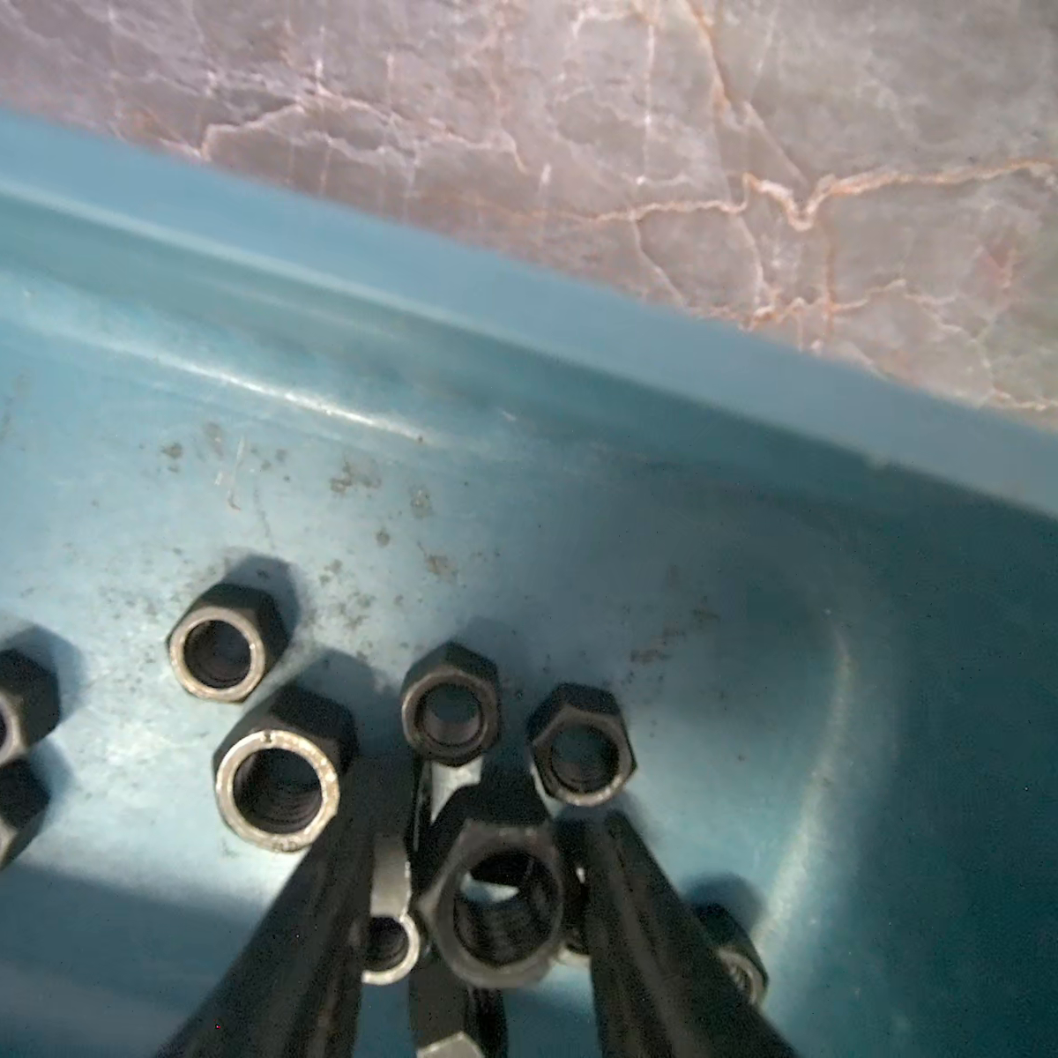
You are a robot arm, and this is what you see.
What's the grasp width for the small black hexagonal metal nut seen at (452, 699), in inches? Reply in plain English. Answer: The physical width of the small black hexagonal metal nut seen at (452, 699) comes out to 0.7 in.
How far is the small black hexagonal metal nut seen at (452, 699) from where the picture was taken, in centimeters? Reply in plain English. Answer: From the viewpoint of this photo, the small black hexagonal metal nut seen at (452, 699) is 11.0 cm away.
